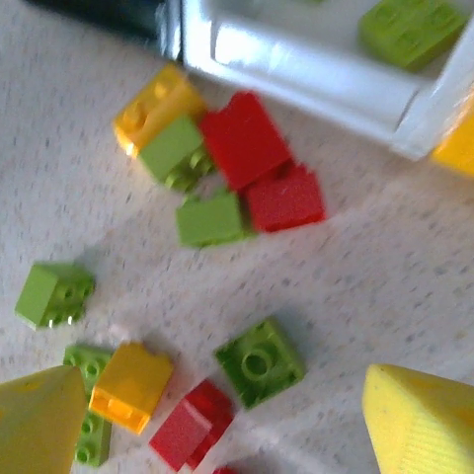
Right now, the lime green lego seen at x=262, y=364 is 9.5 cm from the gripper tips.
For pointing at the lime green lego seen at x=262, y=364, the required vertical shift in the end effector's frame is down.
